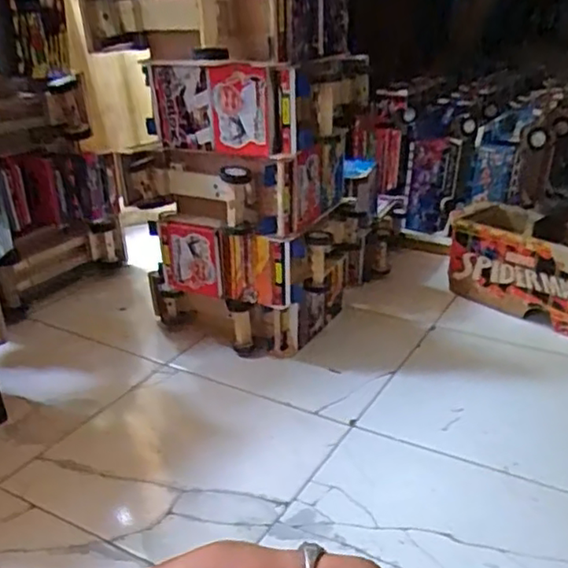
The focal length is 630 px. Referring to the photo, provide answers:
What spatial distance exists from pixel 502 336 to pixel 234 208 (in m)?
0.591

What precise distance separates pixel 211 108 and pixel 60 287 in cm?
59.7

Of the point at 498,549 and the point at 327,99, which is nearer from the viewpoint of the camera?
the point at 498,549

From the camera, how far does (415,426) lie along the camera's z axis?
1003mm

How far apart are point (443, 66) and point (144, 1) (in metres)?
1.105

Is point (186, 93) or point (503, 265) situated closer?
point (186, 93)

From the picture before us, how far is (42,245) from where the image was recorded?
136.5 cm

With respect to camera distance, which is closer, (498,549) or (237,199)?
(498,549)

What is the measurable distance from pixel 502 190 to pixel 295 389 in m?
0.760

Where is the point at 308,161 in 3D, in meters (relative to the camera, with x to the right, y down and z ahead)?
(0.039, -0.188, 1.052)

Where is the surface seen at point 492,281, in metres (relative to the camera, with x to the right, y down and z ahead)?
(0.434, 0.000, 1.334)

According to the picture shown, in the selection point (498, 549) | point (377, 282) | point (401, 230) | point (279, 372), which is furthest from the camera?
point (401, 230)

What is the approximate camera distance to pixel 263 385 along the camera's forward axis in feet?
3.679

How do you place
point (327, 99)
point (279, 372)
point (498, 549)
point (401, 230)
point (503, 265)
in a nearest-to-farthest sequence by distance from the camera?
point (498, 549) → point (327, 99) → point (279, 372) → point (503, 265) → point (401, 230)

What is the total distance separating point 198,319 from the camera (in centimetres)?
126.5

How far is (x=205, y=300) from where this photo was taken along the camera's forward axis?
4.055ft

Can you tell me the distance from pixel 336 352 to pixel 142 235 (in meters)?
0.936

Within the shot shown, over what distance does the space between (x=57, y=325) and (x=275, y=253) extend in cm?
53.9

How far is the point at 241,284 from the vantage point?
113.2cm

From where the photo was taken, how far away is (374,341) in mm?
1234

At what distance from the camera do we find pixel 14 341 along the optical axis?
1.246 m

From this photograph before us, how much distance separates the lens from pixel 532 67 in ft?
6.252

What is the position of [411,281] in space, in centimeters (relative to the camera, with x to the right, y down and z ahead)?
(29.4, 0.0, 148.2)
